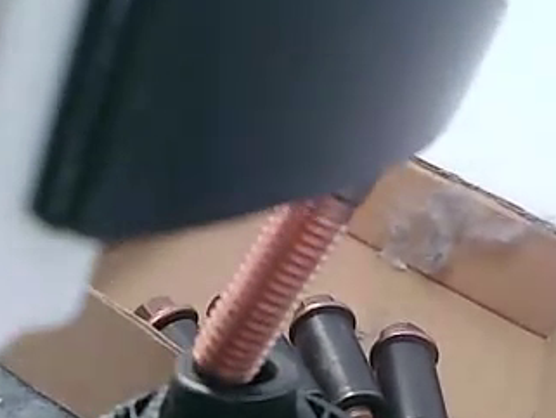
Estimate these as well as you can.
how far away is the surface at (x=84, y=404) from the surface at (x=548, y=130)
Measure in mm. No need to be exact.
Roughly 281mm.
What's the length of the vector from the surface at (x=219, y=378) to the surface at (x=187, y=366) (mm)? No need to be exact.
Roughly 6mm.
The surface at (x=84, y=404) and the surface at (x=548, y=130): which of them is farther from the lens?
The surface at (x=548, y=130).
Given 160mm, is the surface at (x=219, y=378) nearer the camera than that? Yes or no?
Yes.
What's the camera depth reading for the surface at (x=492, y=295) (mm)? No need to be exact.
Roughly 292mm.
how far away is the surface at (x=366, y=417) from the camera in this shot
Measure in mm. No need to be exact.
Roughly 204mm.
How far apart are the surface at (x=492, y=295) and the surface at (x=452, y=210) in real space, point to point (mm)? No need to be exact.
Roughly 37mm.
